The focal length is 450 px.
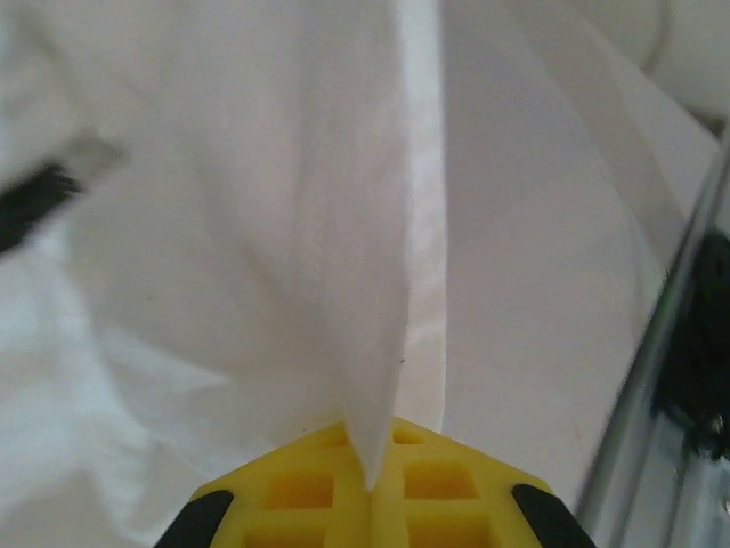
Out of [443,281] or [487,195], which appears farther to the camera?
[487,195]

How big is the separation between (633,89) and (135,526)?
0.54m

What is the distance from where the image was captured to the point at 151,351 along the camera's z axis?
0.20m

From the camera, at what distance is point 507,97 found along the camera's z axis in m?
0.37

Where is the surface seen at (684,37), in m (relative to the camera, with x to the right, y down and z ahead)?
(0.349, -0.258, 0.486)

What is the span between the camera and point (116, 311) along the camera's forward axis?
0.640 ft

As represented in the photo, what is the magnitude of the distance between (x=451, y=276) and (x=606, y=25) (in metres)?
0.42

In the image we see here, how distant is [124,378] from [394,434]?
0.499 ft

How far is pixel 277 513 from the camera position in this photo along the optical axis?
5.9 cm

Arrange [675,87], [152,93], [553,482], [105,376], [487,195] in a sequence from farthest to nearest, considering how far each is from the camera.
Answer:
[675,87] > [487,195] > [553,482] > [152,93] > [105,376]

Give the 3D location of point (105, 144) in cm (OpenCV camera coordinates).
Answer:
(-12.2, -6.1, 20.9)

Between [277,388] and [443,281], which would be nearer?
[277,388]

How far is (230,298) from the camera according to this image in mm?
208

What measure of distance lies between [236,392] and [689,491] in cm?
27.9

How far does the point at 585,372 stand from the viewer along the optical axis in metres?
0.28

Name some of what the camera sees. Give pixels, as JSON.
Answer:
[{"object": "t-shirt", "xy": [342, 228]}]

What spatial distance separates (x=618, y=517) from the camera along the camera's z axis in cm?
24.9

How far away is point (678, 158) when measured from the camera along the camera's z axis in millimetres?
431
